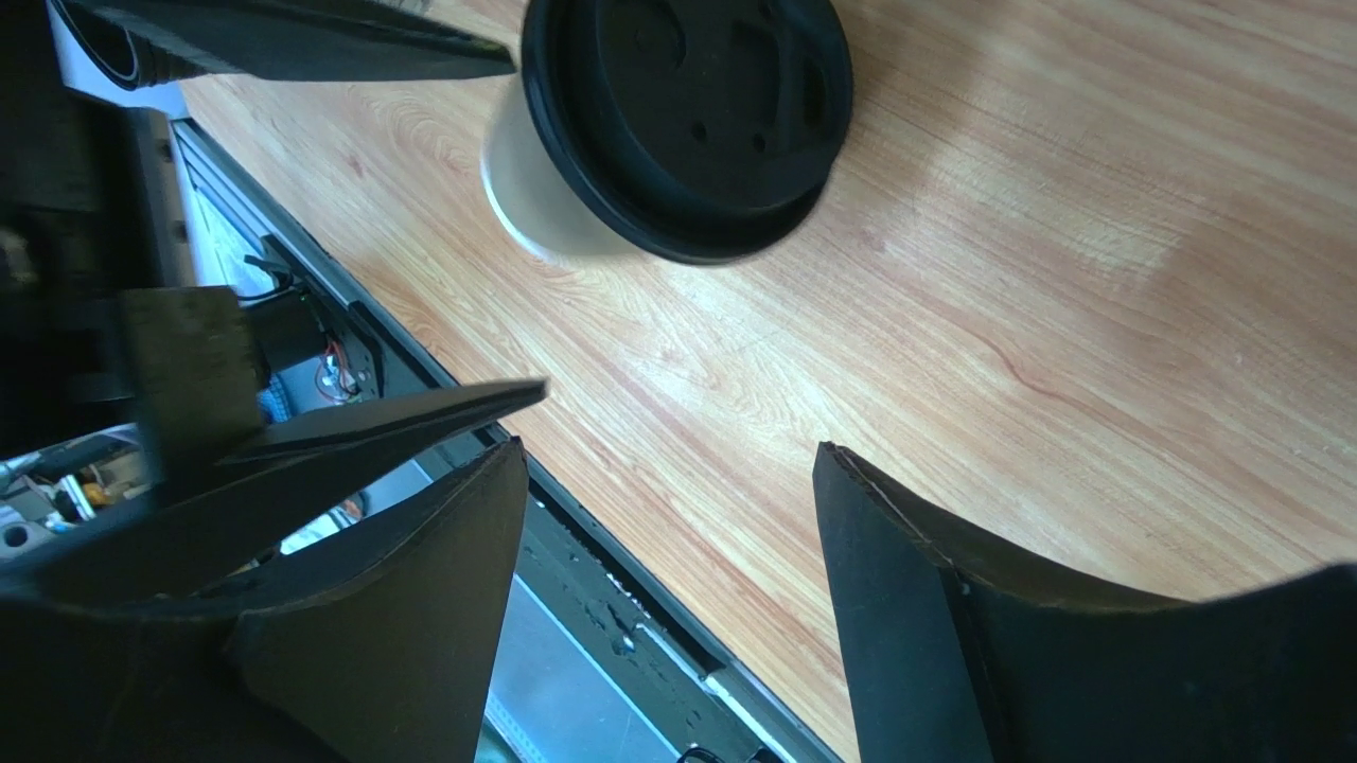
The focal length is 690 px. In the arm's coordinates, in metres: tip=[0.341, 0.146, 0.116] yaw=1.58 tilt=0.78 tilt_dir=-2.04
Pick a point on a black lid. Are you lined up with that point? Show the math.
Black lid: pixel (690, 91)
Where the gripper would land if it went straight down: (890, 301)
Offset right in the picture ≈ -0.027 m
Offset up in the picture ≈ 0.067 m
Picture right, in the arm's axes = (cos(yaw), sin(yaw)) = (cos(1.58), sin(1.58)) = (-0.009, 1.000)
Picture up, in the arm's axes = (-sin(yaw), cos(yaw)) = (-1.000, -0.009)
Move = offset right × picture right + offset up × picture up = -0.027 × (-0.009, 1.000) + 0.067 × (-1.000, -0.009) = (-0.067, -0.028) m
New position = tip + move = (0.341, 0.146) + (-0.067, -0.028) = (0.274, 0.118) m
Distance to move = √((-0.067)² + (-0.028)²) = 0.073 m
Lined up (within 0.02 m)? 0.073 ≥ 0.02, so no
